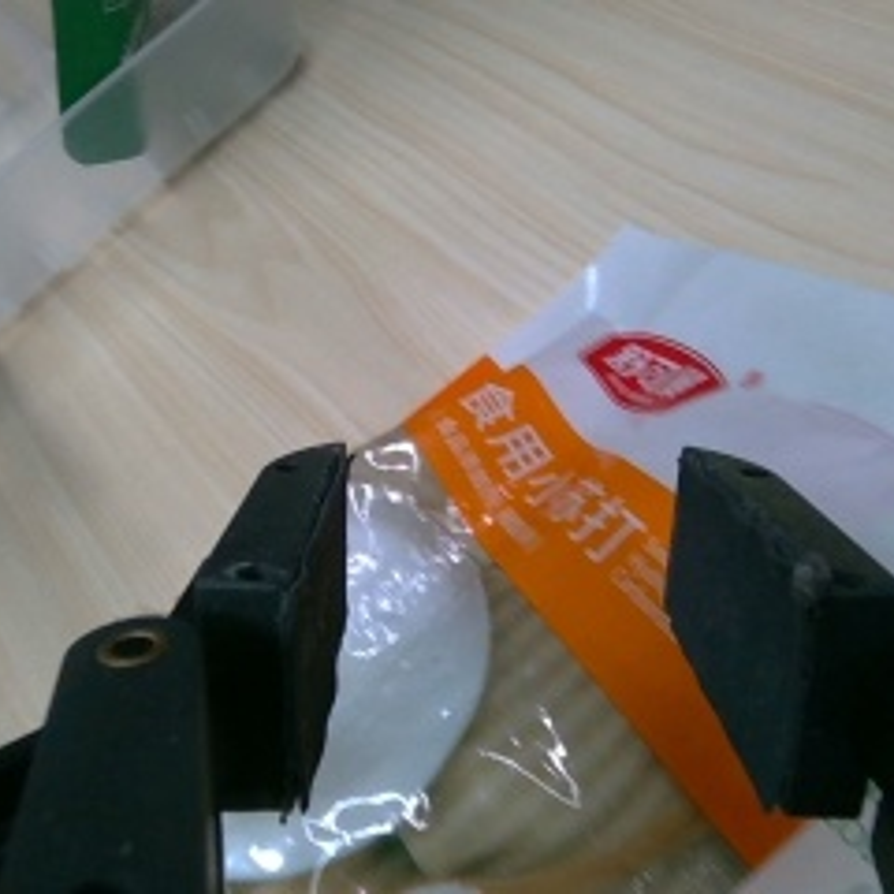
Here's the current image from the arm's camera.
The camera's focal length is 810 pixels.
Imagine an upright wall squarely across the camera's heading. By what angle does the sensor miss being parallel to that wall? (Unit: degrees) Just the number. 59
